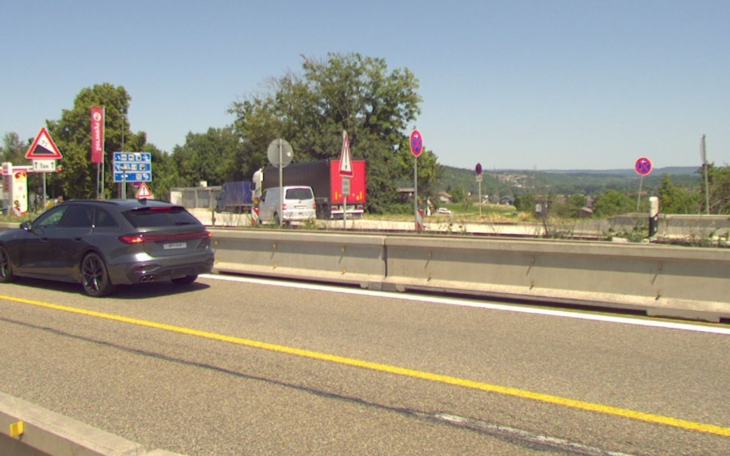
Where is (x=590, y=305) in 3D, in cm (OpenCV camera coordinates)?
(280, 93, 858)

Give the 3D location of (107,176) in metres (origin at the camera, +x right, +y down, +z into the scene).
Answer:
(-21.34, -4.09, 52.89)

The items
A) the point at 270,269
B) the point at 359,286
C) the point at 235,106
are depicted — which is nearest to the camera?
the point at 359,286

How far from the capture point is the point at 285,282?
1110 cm

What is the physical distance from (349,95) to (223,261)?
5239 cm

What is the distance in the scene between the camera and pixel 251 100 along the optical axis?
236ft

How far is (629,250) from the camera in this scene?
8.15 metres

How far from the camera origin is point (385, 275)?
10.1 meters

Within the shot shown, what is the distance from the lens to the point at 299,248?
36.4 feet

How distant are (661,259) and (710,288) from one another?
1.91ft

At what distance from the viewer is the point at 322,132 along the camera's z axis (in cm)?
5514

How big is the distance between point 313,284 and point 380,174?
49.0m

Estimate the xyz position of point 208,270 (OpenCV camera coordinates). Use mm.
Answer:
(-2310, 604, 9582)

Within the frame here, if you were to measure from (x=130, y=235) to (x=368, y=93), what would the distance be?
5366 centimetres

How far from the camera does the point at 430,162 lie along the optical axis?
65.1 metres

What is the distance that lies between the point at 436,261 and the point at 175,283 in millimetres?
3730

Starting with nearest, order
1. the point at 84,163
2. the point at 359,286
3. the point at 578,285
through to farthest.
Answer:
the point at 578,285 → the point at 359,286 → the point at 84,163

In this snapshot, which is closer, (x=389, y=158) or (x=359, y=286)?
(x=359, y=286)

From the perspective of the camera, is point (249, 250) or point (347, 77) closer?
point (249, 250)

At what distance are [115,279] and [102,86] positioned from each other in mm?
49310

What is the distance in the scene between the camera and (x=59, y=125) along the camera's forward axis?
53088mm

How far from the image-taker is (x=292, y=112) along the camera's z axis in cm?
5829

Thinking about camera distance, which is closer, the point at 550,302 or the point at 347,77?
the point at 550,302
